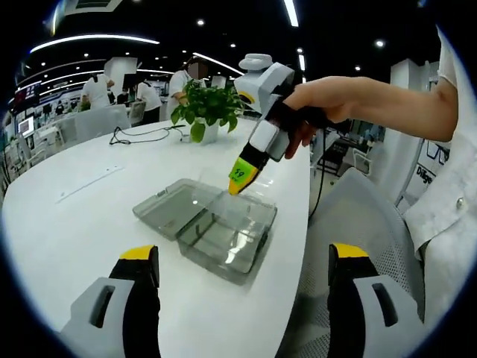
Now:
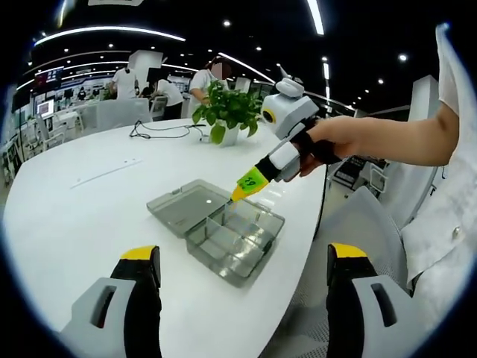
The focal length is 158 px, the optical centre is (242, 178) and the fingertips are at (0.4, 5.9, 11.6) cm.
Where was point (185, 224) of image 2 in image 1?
[175, 225]
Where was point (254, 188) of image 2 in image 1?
[245, 178]
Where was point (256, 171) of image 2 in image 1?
[242, 162]
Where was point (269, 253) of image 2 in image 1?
[266, 246]
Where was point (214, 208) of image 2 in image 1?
[202, 206]
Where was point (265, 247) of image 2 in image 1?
[261, 240]
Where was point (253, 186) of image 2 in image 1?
[243, 177]
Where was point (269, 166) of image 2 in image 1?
[253, 152]
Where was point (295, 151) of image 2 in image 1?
[275, 128]
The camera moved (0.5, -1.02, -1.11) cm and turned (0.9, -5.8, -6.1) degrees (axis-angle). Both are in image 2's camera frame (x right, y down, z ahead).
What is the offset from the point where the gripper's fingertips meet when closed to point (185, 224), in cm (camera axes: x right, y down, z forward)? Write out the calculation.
In image 1: (175, 225)
Lens distortion: small
Without the rotation = (175, 225) rotated by (-0.9, 5.8, 6.1) degrees = (188, 220)
Parallax in y = 220 - 224 = -4 px, too small to triangulate
Estimated depth ≈ 25.7 cm
Right of the camera ≈ -9.9 cm
Down from the camera ≈ 8.1 cm
From the fingertips = (right, down, depth) - fingertips = (-9.9, 8.1, 25.7) - (0.4, 5.9, 11.6) = (-10.3, 2.2, 14.1) cm
If I closed now, would that point be between the fingertips? no
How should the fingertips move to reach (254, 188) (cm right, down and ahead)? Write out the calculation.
In image 1: (245, 178)
Lens distortion: small
Without the rotation = (245, 178) rotated by (-0.9, 5.8, 6.1) degrees = (261, 182)
Parallax in x = 261 - 254 = 7 px, too small to triangulate
Estimated depth ≈ 18.9 cm
Right of the camera = (x - centre x) * depth / focal length = (254 - 242) * 18.9 / 158 = 1.4 cm
Down from the camera = (y - centre y) * depth / focal length = (188 - 178) * 18.9 / 158 = 1.2 cm
From the fingertips = (right, down, depth) - fingertips = (1.4, 1.2, 18.9) - (0.4, 5.9, 11.6) = (1.0, -4.7, 7.3) cm
If I closed now, would that point be between the fingertips? no
